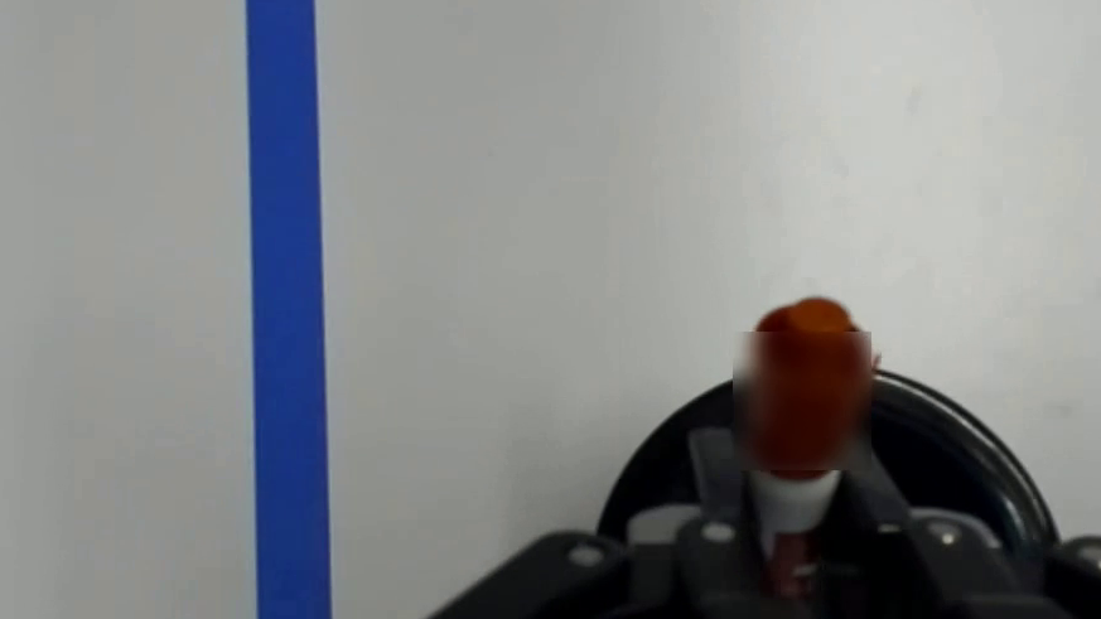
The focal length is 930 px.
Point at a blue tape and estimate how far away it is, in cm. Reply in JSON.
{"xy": [281, 46], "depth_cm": 31.6}
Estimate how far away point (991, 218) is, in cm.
29.8
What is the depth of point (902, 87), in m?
0.30
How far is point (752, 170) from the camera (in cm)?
30.4
